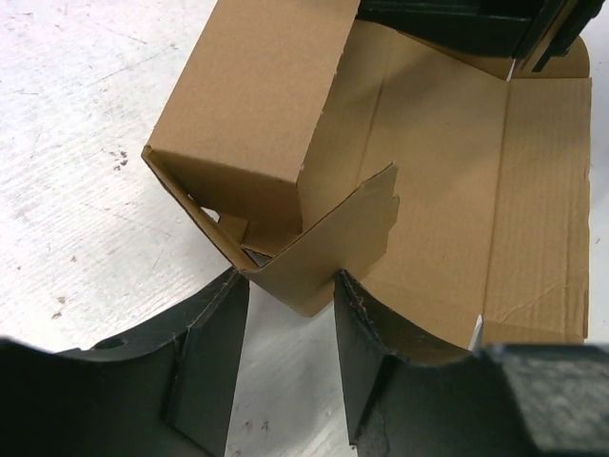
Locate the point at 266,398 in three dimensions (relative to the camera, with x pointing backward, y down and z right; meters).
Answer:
(-0.174, 0.077, -0.017)

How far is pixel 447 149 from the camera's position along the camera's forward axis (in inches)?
9.05

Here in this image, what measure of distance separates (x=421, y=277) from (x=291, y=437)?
104 millimetres

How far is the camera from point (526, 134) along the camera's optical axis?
23.7 cm

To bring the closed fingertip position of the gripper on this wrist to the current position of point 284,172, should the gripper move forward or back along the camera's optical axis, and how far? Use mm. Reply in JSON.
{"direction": "back", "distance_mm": 42}

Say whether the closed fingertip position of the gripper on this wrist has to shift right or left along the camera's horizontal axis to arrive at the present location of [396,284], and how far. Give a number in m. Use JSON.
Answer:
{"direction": "right", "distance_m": 0.056}

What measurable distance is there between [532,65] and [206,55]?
128 mm

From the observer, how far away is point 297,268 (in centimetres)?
12.4

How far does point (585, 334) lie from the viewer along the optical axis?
0.194 meters

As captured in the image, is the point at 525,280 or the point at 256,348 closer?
the point at 256,348

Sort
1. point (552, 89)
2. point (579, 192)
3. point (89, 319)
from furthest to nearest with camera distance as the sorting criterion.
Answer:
point (552, 89)
point (579, 192)
point (89, 319)

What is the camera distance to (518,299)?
0.672ft

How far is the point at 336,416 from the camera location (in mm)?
178

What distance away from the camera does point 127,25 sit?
0.222 metres

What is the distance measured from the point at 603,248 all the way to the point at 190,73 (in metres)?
0.269

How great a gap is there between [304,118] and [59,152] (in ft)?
0.489

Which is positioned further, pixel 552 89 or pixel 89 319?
pixel 552 89

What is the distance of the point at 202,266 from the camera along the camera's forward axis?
7.38 inches

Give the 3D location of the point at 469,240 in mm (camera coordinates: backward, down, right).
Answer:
(-216, 4, 97)

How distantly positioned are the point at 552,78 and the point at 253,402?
0.275 meters

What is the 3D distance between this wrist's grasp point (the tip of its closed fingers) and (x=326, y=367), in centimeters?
6.2

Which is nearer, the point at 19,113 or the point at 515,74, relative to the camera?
the point at 19,113

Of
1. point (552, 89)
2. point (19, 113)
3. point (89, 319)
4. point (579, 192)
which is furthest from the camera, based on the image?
point (552, 89)

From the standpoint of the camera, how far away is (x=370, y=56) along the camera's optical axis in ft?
0.789

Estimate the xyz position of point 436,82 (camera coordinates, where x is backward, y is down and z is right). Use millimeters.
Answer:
(-241, -98, 87)

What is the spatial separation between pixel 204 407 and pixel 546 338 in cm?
18.7

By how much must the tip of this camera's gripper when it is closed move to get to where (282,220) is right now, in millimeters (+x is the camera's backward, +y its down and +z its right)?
(8, -22, -3)
